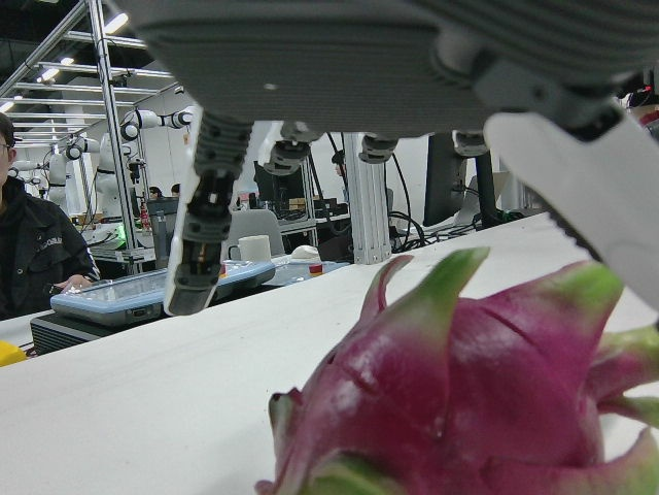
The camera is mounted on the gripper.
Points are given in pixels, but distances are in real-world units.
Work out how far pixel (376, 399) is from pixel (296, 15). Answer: Roughly 9.5 centimetres
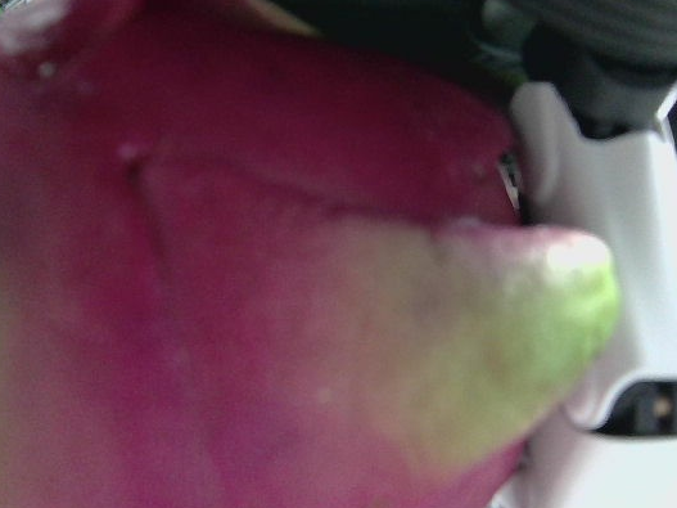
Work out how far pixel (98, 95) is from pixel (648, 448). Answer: Roughly 8.5 centimetres
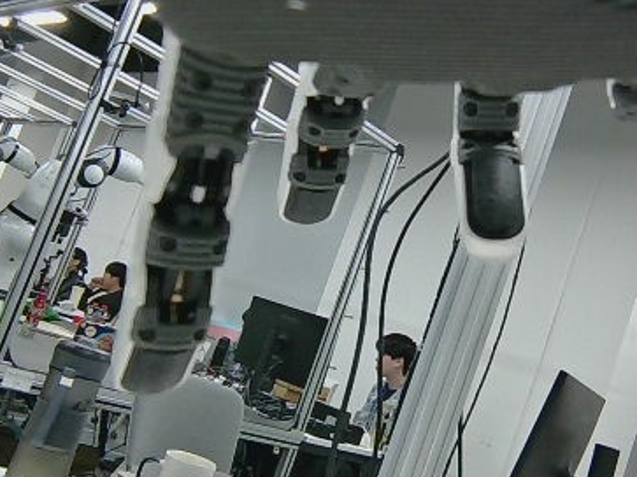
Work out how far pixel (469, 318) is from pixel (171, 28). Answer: Roughly 73.4 centimetres
